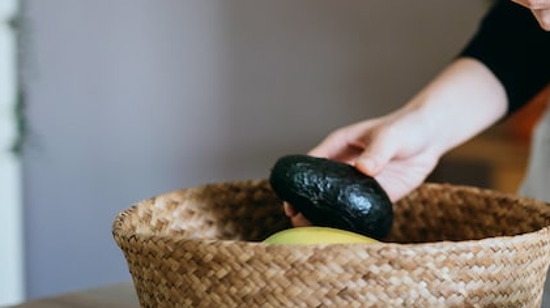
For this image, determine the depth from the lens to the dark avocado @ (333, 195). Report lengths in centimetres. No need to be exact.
The depth is 123 centimetres.
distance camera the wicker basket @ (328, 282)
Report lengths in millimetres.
1092 millimetres from the camera.
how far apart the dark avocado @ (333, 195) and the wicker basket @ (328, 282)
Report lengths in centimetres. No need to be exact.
About 15 centimetres, straight-line.
